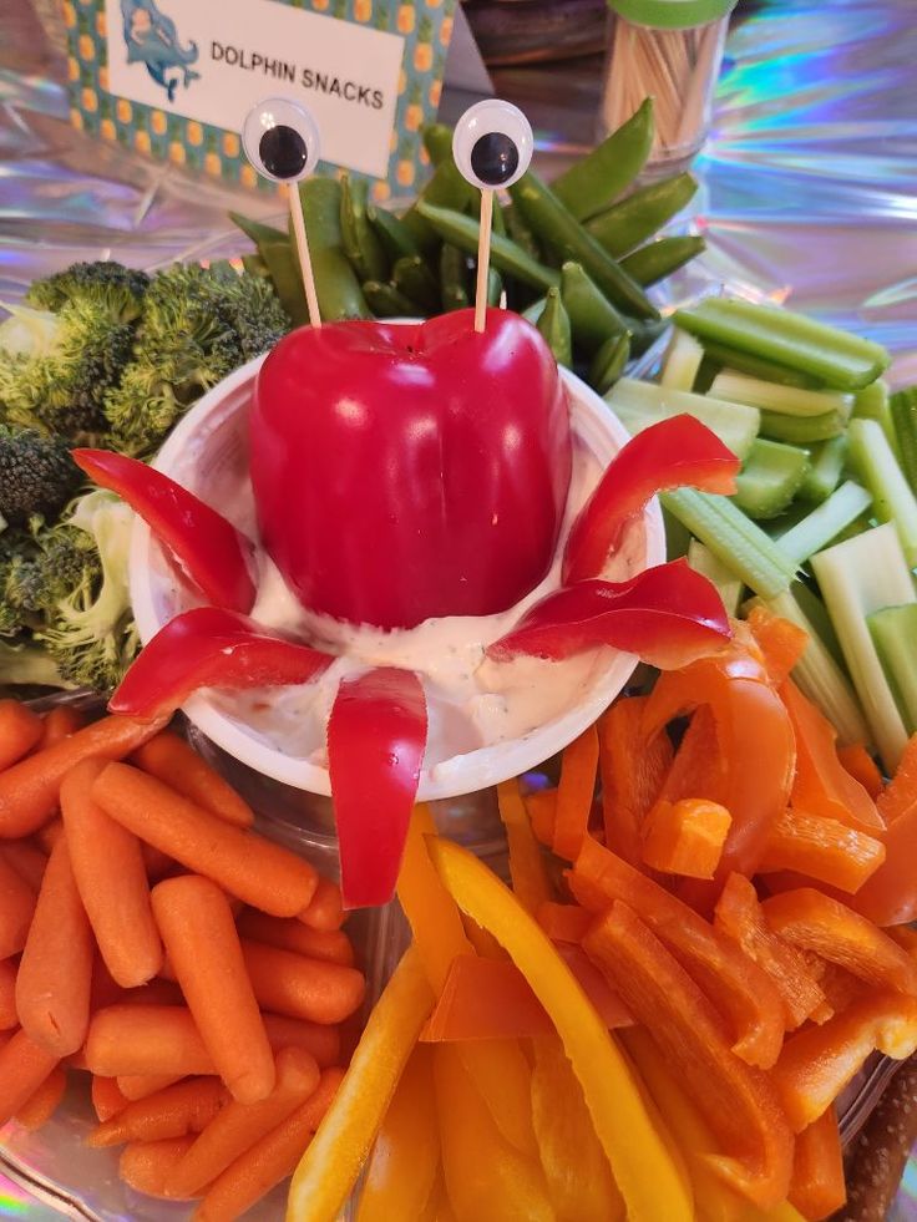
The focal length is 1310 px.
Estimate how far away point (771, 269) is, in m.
0.48
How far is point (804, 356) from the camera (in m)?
0.40
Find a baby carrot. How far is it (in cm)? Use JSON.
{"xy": [111, 880], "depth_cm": 33.0}
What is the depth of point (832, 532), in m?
0.38
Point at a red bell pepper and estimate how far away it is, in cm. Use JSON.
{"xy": [624, 618], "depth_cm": 29.6}
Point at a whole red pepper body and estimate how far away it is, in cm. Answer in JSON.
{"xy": [410, 465], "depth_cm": 30.5}
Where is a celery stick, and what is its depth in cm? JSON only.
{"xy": [786, 341], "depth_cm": 40.2}
